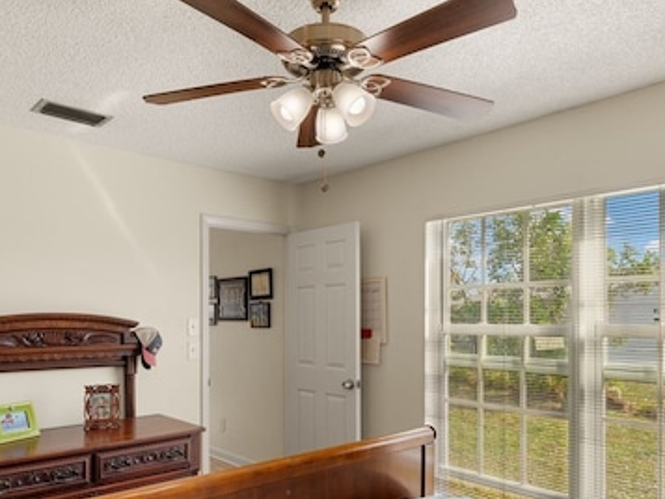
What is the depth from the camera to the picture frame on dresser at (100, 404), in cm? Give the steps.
Edges: (102, 384), (102, 429)
Physical span parallel to the image plane ~ 27.2 cm
Span in the image = 429 - 384 = 45 px
Focal length ~ 560 px
Depth = focal length * physical span / span in the image = 560 * 27.2 / 45 = 338.5 cm
